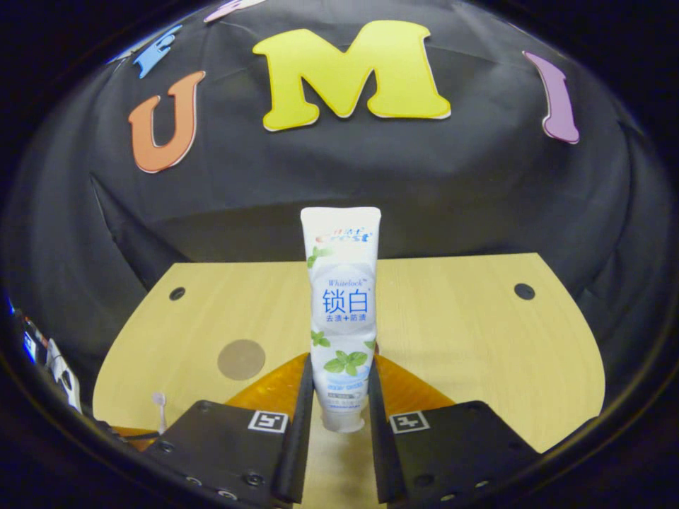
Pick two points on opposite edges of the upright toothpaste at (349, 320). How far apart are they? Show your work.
Real size ≈ 3.4 cm
Opposite edges: (310, 320), (375, 320)
Apparent size = 375 - 310 = 65 px
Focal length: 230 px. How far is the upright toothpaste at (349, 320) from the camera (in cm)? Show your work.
Depth = focal length × real size / apparent size = 230 × 3.4 / 65 = 12.0 cm
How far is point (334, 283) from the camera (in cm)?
11.4
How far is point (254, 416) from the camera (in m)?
0.064
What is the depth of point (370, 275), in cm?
11.5
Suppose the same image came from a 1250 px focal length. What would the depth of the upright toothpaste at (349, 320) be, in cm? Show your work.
Depth = focal length × real size / apparent size = 1250 × 3.4 / 65 = 65.4 cm
